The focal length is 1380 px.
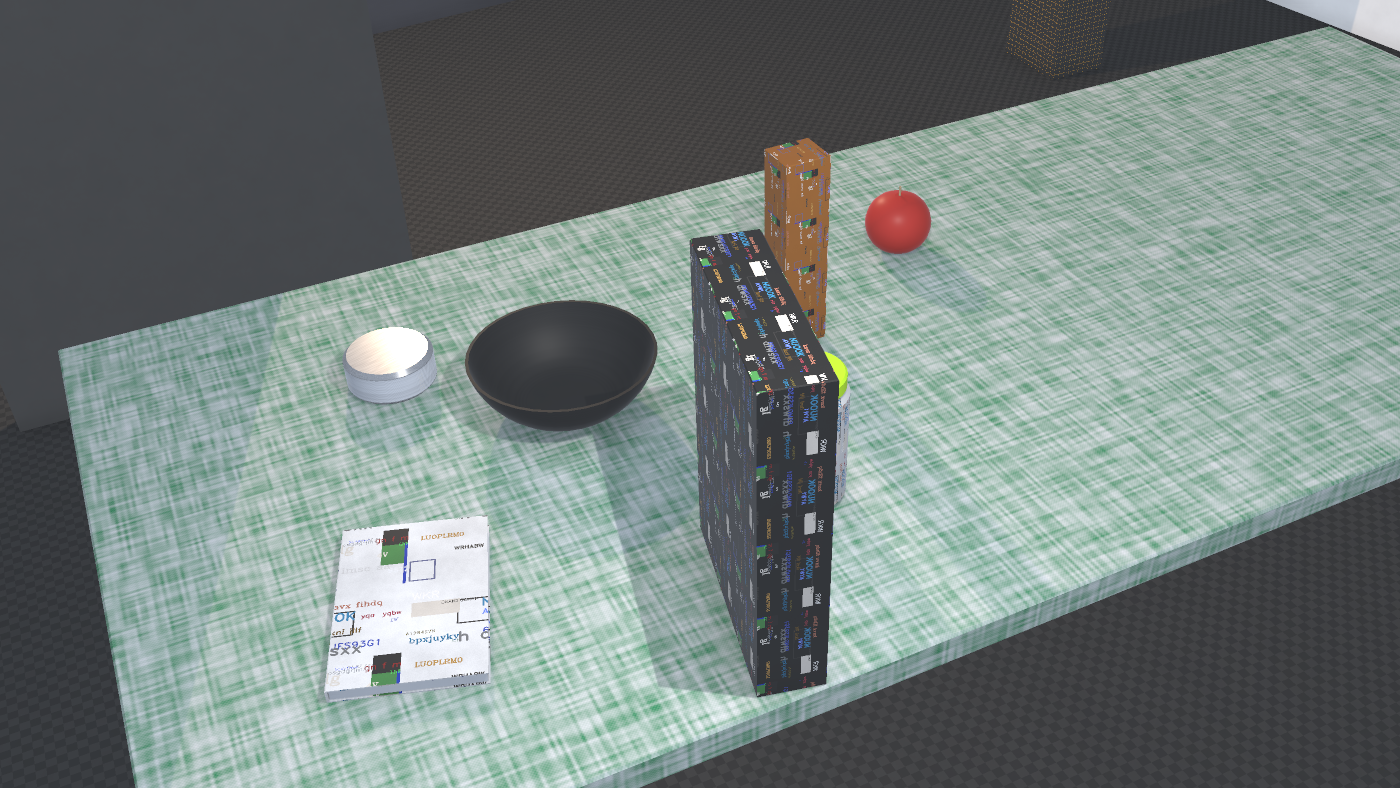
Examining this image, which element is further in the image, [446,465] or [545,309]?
[545,309]

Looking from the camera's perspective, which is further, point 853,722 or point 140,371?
point 853,722

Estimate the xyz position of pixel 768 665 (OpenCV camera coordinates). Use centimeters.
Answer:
(4.9, 19.4, 98.1)

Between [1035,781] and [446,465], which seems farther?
[1035,781]

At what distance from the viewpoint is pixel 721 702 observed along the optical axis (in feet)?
3.272

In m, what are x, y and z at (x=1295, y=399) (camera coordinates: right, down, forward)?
(0.546, 0.005, 1.262)

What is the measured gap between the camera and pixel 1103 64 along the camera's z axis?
11.740 feet

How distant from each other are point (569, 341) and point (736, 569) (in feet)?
1.321

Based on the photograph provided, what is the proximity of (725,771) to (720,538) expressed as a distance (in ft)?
2.866

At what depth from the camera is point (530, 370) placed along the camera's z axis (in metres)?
1.313

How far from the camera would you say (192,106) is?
2273mm

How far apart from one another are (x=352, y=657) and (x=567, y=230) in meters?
0.650

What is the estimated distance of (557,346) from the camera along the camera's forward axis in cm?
132.7

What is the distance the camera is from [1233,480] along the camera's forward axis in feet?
3.856

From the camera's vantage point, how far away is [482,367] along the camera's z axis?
1274 millimetres

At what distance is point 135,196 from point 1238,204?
1.738 m

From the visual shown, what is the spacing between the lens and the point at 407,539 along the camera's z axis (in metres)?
1.127
